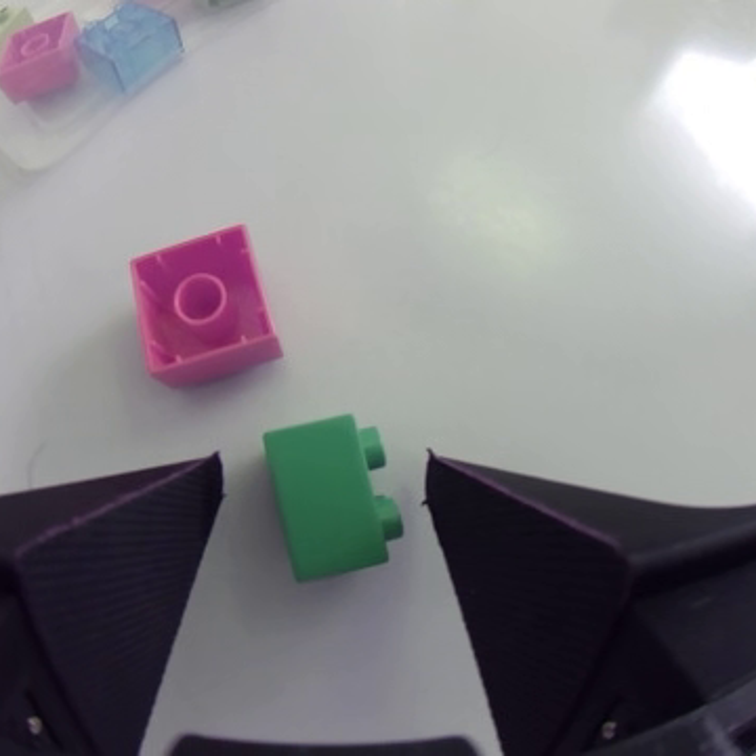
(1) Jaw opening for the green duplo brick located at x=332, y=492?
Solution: 2.0 centimeters
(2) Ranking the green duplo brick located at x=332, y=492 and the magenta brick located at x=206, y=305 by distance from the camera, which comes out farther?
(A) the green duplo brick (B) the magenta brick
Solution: B
